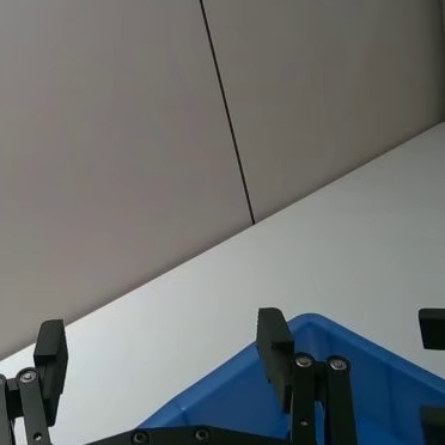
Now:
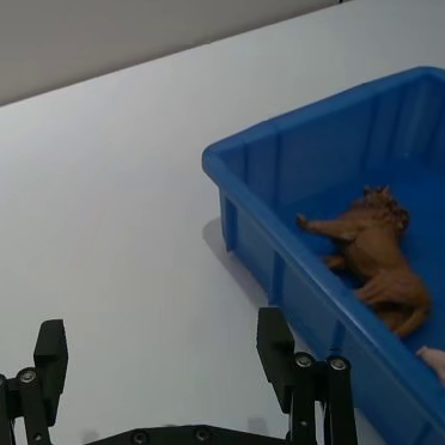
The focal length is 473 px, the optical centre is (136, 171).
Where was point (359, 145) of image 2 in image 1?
[267, 401]
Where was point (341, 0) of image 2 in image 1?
[254, 221]
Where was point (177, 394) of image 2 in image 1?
out of view
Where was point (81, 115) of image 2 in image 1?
hidden
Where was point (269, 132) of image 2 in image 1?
[169, 420]
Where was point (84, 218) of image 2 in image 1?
out of view
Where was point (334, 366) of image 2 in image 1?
on the gripper
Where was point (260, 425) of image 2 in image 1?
out of view
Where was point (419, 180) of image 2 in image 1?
hidden
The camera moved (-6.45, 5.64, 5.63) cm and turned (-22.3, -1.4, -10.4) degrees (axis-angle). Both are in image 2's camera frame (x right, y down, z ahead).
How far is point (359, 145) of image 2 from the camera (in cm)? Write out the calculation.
Match in image 1: (267, 401)
Lens distortion: small
Corrected for the turn = (267, 401) rotated by (22.3, 1.4, 10.4) degrees = (241, 221)
Disparity in x = 241 - 359 = -118 px
Pixels from centre = 241 - 136 = 105 px
Depth = (focal length · move right - pixels from centre · move ahead) / disparity = (473 · (-6.45) - 105 · 5.63) / (-118) = (-3050.85 - 591.15) / (-118) = -3642 / (-118) = 30.9 cm
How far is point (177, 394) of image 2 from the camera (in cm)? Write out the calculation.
Match in image 1: out of view, so can't triangulate
Depth by eye ≈ 23.9 cm
